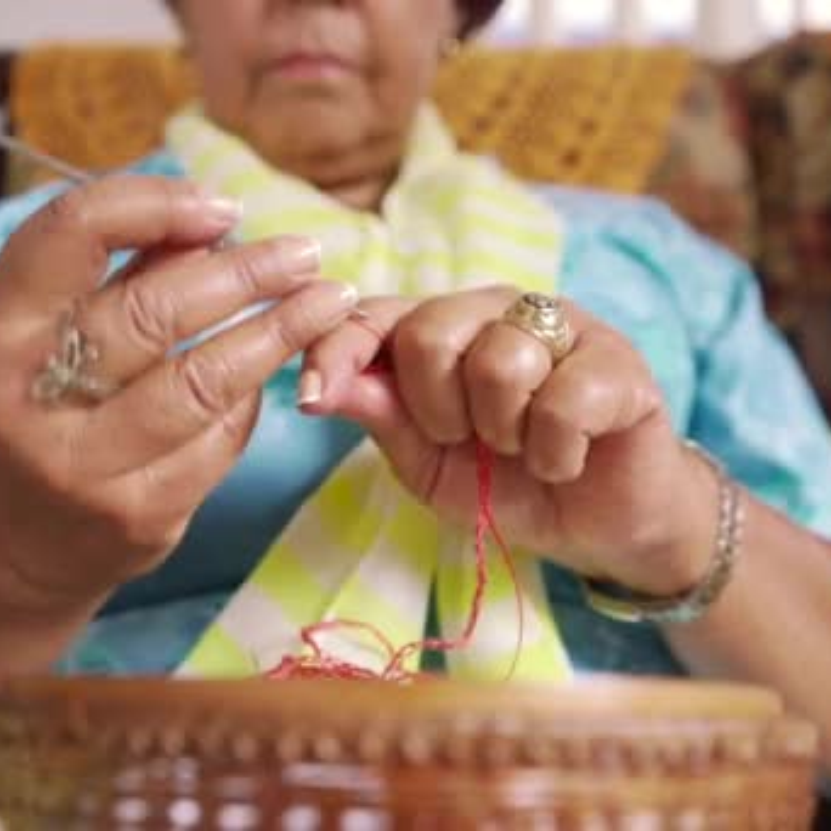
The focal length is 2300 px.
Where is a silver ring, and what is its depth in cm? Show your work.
Position in the image: (71, 368)
Edges: (66, 399), (74, 314)
Apparent size = sqrt((74 - 66)**2 + (399 - 314)**2) = 85 px
True size ~ 2.5 cm
Distance = focal length * true size / apparent size = 2300 * 2.5 / 85 = 67.6 cm
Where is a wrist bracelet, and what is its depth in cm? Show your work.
Position in the image: (693, 594)
Edges: (628, 620), (742, 504)
Apparent size = sqrt((742 - 628)**2 + (620 - 504)**2) = 163 px
True size ~ 5.4 cm
Distance = focal length * true size / apparent size = 2300 * 5.4 / 163 = 76.2 cm
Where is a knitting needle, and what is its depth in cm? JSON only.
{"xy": [86, 178], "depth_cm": 72.6}
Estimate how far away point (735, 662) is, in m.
0.80
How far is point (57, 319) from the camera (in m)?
0.67
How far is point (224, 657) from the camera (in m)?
0.74
